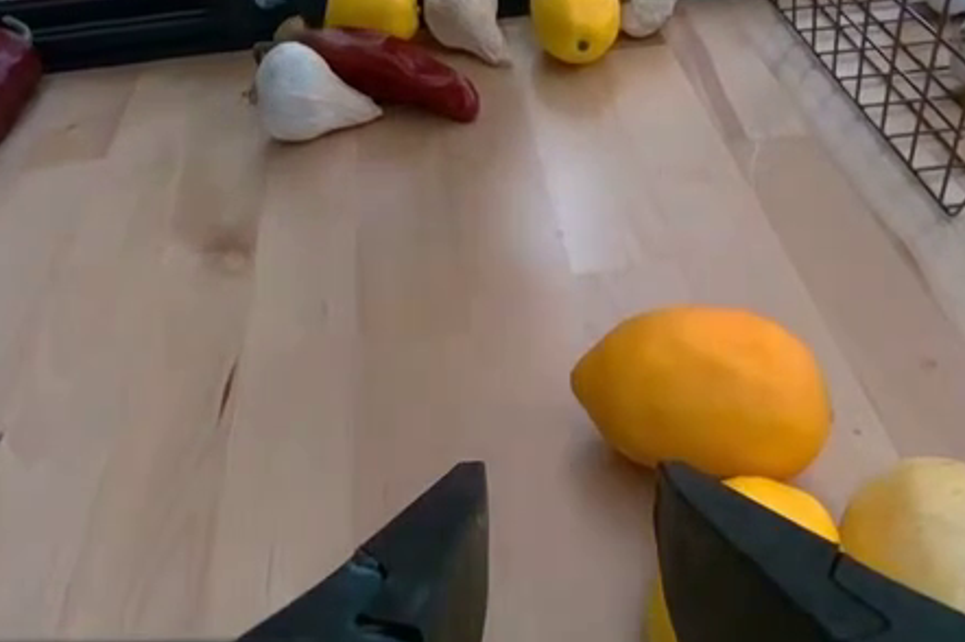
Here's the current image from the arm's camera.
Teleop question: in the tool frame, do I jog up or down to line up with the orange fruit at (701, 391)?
down
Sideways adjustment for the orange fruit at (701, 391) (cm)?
4.9 cm right
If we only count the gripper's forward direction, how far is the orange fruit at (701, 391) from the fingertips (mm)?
approximately 97 mm
